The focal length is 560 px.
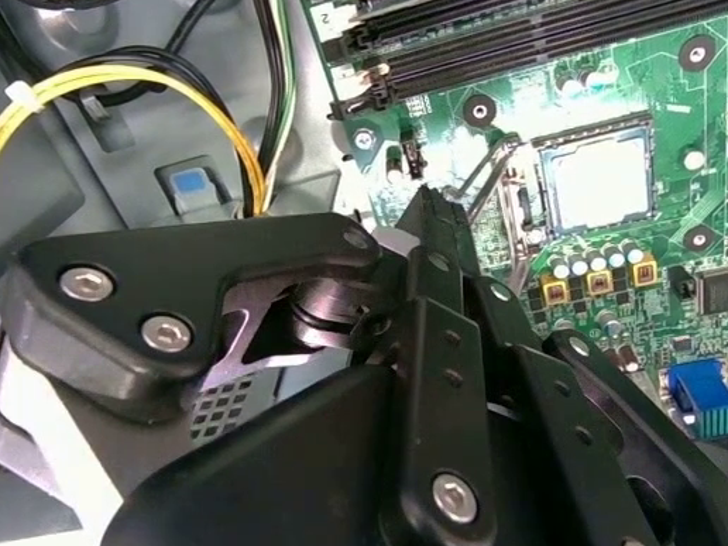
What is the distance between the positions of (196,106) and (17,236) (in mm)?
79

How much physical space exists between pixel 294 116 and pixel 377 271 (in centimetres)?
11.7

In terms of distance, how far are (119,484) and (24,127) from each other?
0.620ft

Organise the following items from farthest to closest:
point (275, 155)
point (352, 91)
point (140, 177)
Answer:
point (140, 177) → point (275, 155) → point (352, 91)

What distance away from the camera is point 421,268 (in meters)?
0.119

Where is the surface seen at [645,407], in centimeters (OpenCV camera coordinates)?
(5.5, 2.6, 10.5)

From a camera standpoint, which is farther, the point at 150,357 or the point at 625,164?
the point at 625,164

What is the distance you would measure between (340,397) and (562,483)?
0.033 m

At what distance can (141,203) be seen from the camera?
0.245 metres

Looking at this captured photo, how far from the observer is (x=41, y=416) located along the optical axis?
0.075 metres

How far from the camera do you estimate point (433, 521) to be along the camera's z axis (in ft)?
0.201

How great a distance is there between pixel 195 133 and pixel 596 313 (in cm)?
18.8

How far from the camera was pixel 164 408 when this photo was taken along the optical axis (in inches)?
2.94

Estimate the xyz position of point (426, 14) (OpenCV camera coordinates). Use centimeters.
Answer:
(2.1, -8.5, 17.9)

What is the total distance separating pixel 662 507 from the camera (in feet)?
0.302

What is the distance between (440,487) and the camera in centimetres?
6.6

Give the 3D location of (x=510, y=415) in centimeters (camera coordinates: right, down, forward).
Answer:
(2.5, 2.4, 9.3)

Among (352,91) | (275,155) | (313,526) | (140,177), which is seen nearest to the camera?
(313,526)

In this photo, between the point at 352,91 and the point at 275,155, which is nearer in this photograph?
the point at 352,91

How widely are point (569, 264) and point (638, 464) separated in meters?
0.140

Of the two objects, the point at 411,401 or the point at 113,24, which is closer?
the point at 411,401

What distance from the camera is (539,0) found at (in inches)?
6.95

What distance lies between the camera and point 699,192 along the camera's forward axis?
0.210 m
